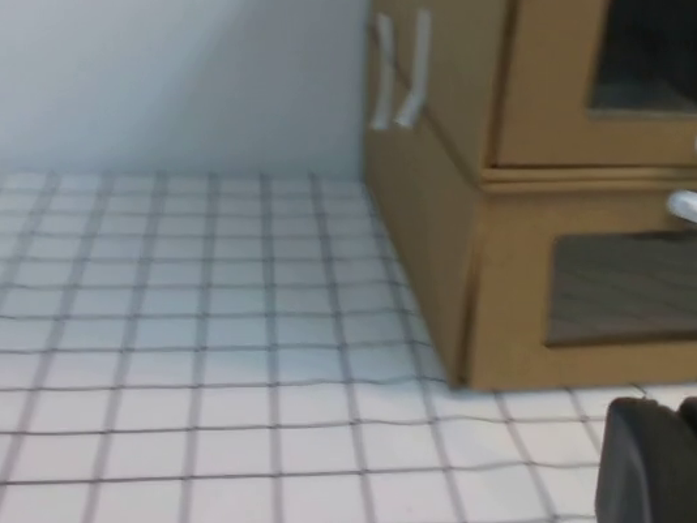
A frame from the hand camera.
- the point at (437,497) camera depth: 0.420 metres
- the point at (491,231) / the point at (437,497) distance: 0.149 metres
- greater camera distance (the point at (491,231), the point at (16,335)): the point at (16,335)
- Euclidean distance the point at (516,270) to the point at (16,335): 0.329 metres
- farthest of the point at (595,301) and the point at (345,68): the point at (345,68)
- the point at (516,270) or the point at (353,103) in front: the point at (516,270)
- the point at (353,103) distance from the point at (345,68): 0.035 metres
